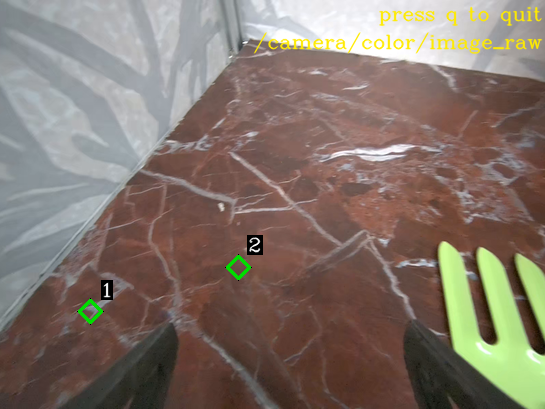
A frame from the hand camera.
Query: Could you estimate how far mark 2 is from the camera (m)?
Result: 0.175 m
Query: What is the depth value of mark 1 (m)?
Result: 0.168 m
